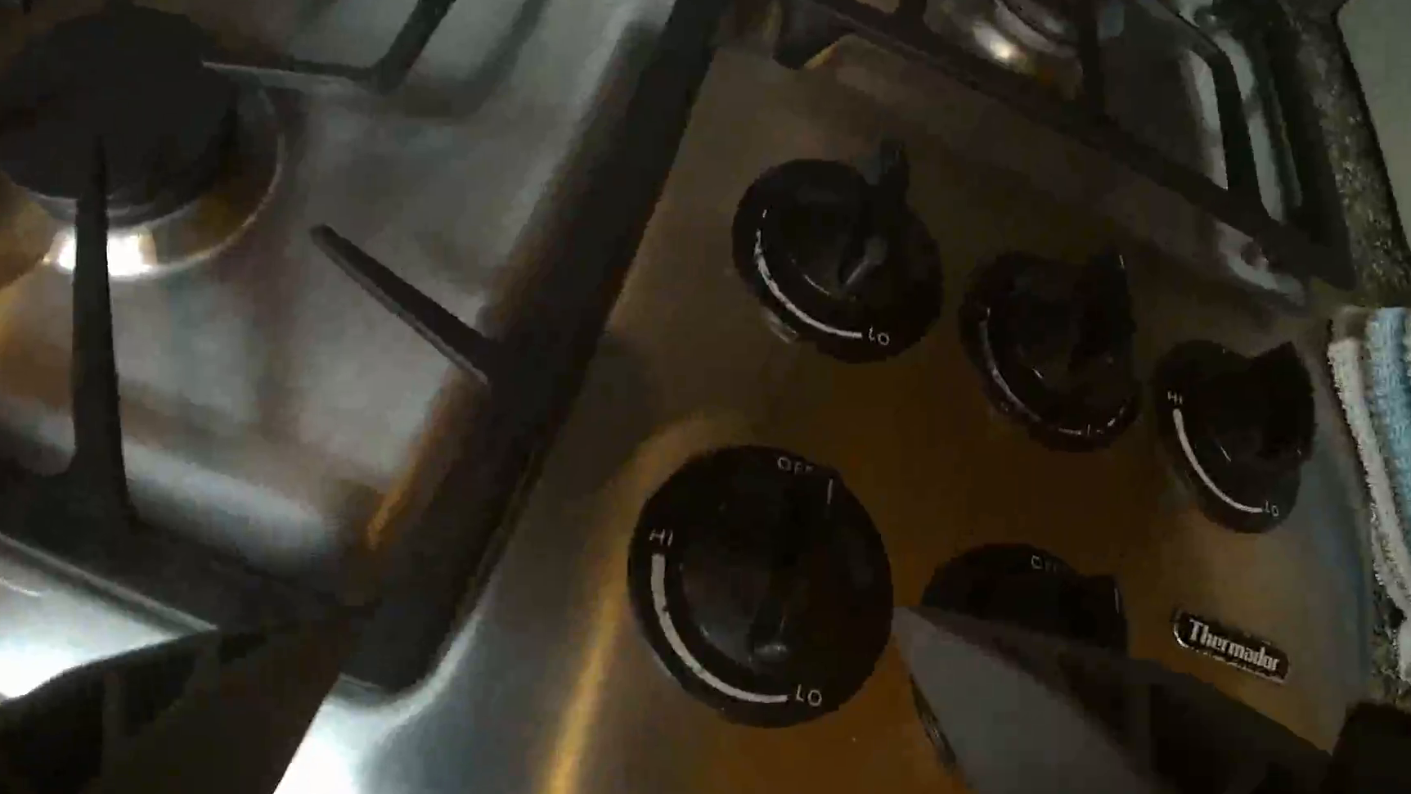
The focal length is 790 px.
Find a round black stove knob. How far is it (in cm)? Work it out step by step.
Pixel: (758, 558)
Opposite edges: (672, 477), (853, 693)
Size in the image = √((853 - 672)² + (693 - 477)²) = 282 px
Physical size ≈ 6.8 cm
Depth = focal length × physical size / size in the image = 790 × 6.8 / 282 = 19.0 cm
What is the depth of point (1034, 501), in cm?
22.1
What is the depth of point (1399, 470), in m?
0.242
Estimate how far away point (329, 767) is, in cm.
16.1
